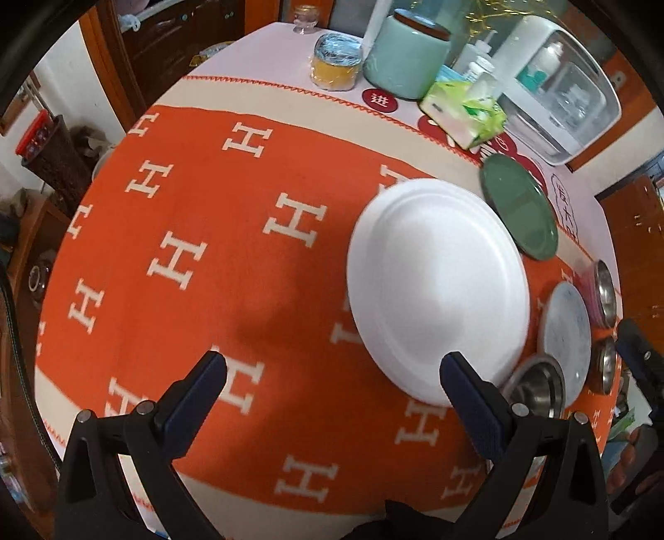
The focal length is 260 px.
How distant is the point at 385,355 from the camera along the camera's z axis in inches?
7.64

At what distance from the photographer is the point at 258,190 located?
0.224 metres

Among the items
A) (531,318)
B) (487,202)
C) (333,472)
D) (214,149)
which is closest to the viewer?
(333,472)

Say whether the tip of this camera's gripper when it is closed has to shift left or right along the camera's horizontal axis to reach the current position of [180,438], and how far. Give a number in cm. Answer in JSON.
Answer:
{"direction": "left", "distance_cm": 5.0}

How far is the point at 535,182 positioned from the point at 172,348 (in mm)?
542

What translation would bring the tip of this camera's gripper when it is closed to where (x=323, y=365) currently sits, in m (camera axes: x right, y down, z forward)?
(-0.005, 0.032, 0.068)

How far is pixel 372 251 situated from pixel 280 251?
0.079 metres

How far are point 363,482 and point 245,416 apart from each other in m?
0.122

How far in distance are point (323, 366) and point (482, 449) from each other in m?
0.147

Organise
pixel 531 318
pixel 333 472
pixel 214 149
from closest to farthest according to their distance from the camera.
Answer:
pixel 333 472, pixel 214 149, pixel 531 318

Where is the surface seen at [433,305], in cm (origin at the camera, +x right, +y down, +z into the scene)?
(9.8, 2.2, 22.8)

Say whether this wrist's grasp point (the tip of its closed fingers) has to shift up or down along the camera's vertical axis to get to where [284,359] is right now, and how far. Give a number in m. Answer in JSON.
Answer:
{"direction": "down", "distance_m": 0.026}

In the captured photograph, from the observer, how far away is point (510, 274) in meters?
0.246

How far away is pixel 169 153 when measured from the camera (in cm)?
21.7

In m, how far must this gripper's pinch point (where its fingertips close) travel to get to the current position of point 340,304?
0.084

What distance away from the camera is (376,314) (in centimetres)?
20.2

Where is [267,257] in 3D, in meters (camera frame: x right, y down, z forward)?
(-0.053, -0.021, 0.211)

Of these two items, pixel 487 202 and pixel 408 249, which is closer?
pixel 408 249

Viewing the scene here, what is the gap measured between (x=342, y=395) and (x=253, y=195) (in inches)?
7.64

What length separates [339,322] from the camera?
209mm

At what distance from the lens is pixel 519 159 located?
34.6 cm

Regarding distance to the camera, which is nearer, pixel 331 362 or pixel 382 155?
pixel 331 362

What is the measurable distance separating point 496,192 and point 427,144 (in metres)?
0.116

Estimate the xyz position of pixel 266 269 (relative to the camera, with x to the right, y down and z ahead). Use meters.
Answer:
(-0.053, -0.010, 0.208)

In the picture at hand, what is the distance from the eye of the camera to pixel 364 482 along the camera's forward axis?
0.177m

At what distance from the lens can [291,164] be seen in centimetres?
23.8

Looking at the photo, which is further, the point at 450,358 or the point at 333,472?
the point at 333,472
